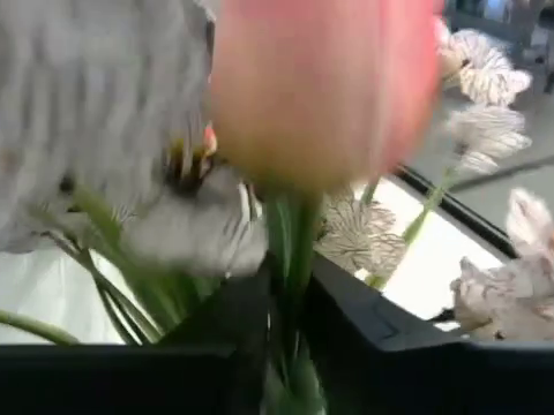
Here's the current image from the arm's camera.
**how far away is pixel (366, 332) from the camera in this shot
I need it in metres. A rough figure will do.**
0.06

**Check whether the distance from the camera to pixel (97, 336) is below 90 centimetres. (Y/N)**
Y.

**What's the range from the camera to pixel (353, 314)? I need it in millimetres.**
70

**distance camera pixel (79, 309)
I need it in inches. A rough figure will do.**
16

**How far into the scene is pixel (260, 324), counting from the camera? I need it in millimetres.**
66

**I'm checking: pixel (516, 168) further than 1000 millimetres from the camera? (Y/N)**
Y.

